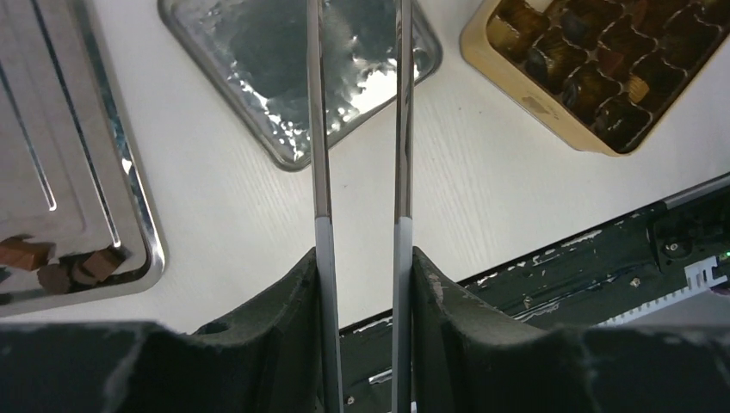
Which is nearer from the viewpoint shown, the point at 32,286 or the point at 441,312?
the point at 441,312

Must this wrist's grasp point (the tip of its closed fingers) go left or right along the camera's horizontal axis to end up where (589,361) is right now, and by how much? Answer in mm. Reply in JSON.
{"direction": "right", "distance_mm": 21}

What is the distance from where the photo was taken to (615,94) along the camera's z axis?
32.2 centimetres

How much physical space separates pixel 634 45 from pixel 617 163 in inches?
4.96

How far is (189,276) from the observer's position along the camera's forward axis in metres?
0.370

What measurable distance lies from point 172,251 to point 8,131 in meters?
0.169

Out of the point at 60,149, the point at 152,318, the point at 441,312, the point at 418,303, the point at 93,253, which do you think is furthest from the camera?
the point at 152,318

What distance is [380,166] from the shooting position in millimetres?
364

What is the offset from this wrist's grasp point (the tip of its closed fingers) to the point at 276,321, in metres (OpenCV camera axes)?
(-0.018, 0.005, -0.072)

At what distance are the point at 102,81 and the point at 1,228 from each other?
0.169m

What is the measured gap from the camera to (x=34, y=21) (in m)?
0.302

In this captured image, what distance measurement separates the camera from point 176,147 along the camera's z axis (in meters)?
0.339

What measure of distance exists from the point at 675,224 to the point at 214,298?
1.641 ft

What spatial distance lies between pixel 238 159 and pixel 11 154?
194 mm

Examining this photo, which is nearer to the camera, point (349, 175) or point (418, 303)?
point (418, 303)

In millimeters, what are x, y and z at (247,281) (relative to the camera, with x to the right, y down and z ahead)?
(-126, 75, 378)

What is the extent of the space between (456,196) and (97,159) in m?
0.339

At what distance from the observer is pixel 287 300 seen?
0.299 ft

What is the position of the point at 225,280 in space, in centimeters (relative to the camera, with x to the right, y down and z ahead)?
(-14.8, 7.3, 37.6)

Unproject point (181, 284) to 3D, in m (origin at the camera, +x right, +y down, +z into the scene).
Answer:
(-0.190, 0.077, 0.371)

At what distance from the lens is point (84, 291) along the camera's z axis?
35.2 cm

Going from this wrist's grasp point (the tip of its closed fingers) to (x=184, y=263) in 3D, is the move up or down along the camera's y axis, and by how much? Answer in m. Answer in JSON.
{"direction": "down", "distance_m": 0.037}

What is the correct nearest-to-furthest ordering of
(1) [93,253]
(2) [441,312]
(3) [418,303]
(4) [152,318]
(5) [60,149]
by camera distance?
(2) [441,312] → (3) [418,303] → (5) [60,149] → (1) [93,253] → (4) [152,318]

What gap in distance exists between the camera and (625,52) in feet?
1.024

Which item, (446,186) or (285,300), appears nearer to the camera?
(285,300)

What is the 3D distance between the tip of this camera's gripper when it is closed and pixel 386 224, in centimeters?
23.1

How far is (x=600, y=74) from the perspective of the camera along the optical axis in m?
0.317
